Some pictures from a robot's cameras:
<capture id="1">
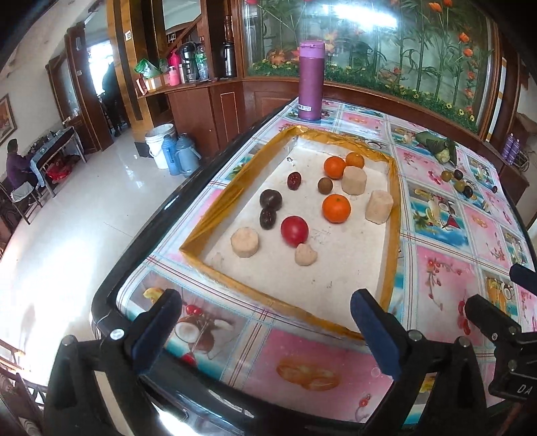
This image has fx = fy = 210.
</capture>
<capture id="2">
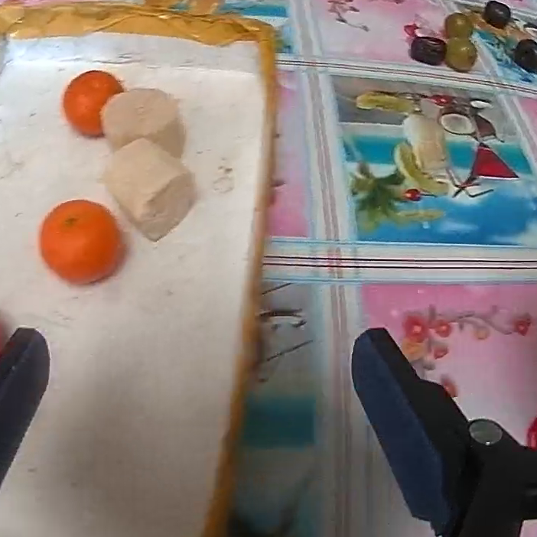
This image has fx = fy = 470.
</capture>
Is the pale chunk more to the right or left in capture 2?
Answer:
left
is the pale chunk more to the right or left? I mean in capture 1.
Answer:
right
